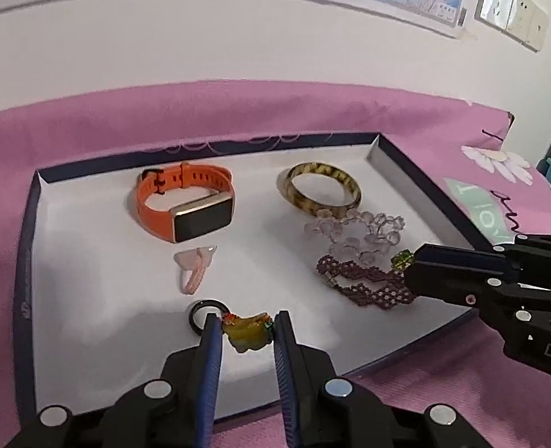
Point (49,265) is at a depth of 17.5 centimetres.
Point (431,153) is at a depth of 36.5 centimetres.
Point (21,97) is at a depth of 23.7 centimetres.
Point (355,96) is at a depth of 37.7 centimetres.
